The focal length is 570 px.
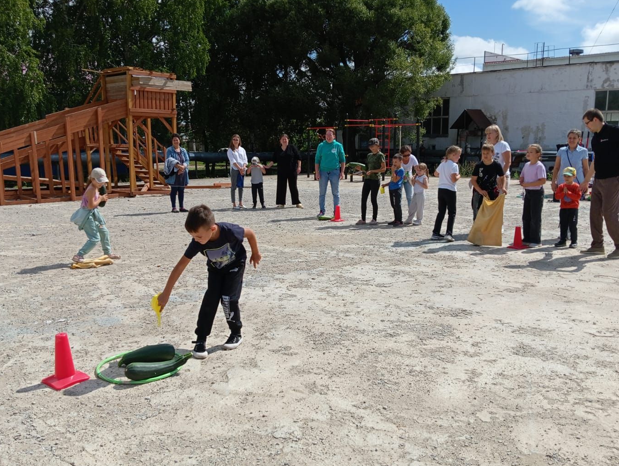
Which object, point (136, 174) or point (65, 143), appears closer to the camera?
point (65, 143)

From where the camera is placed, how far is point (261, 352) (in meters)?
4.64

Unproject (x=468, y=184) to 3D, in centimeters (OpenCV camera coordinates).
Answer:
(637, -193, 2302)

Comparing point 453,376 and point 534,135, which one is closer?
point 453,376

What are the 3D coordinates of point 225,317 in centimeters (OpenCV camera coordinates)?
(-73, 74, 495)

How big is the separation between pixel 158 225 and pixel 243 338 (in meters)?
7.19

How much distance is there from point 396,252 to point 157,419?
5.69m

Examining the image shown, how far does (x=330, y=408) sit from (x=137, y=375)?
140cm

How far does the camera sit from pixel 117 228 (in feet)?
37.1

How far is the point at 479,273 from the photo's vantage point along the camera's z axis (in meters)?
7.30

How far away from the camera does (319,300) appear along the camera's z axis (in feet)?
20.2

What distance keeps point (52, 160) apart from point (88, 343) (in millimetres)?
21207

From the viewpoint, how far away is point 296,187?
14467 mm

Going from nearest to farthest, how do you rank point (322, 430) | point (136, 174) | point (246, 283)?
1. point (322, 430)
2. point (246, 283)
3. point (136, 174)

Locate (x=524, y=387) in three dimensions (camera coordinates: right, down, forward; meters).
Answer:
(1.50, 1.07, 3.98)

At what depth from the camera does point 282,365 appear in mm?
4376

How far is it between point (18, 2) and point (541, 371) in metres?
21.8

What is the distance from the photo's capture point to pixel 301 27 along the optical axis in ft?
96.4

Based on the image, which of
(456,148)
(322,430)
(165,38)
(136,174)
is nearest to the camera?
(322,430)

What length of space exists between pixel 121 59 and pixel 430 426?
85.6ft

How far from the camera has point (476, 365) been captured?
4.34 m

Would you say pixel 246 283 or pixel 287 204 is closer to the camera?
pixel 246 283

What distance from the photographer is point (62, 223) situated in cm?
1214
